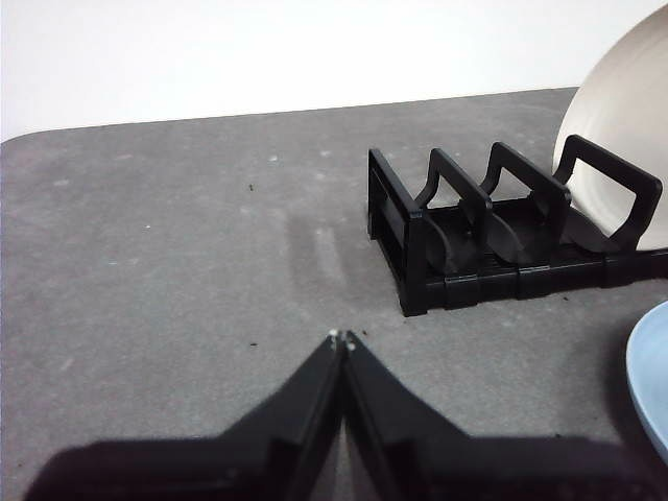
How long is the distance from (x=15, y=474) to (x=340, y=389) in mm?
214

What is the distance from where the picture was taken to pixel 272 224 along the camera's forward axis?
0.44m

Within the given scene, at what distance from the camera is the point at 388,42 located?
72.7 centimetres

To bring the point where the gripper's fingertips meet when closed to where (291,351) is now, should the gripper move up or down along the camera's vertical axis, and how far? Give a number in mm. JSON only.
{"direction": "down", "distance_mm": 37}

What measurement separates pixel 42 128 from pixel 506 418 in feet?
2.46

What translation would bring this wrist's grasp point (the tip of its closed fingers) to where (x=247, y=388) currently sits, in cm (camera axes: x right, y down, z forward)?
(-5.4, 5.3, 14.2)

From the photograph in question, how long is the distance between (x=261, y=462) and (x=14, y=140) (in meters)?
0.79

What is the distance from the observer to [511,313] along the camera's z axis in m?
0.32

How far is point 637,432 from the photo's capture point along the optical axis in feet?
0.79

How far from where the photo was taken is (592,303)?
13.01 inches

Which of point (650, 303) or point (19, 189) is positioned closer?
point (650, 303)

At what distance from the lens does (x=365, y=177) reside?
525 mm

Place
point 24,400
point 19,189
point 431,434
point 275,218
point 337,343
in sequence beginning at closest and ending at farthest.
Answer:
point 431,434, point 337,343, point 24,400, point 275,218, point 19,189

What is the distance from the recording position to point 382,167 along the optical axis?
1.153 ft

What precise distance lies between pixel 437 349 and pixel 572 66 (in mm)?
701

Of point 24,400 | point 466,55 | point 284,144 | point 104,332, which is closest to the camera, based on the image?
point 24,400

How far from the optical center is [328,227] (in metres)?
0.43

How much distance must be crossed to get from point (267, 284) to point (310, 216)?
0.11 meters

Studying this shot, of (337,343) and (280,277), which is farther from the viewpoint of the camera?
(280,277)

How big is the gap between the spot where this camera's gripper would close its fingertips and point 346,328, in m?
0.18

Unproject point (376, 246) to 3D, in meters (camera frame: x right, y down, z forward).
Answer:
(0.029, -0.004, 0.402)

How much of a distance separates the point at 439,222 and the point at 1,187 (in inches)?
19.14

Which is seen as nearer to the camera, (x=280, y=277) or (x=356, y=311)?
(x=356, y=311)

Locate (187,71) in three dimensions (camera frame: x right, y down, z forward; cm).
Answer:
(-22.7, -26.4, 70.0)

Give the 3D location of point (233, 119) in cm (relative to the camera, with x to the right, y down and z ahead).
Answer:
(-16.5, -20.0, 72.2)

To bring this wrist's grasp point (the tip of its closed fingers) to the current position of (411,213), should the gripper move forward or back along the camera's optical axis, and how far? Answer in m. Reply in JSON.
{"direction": "forward", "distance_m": 0.155}

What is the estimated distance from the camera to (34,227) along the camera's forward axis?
17.70 inches
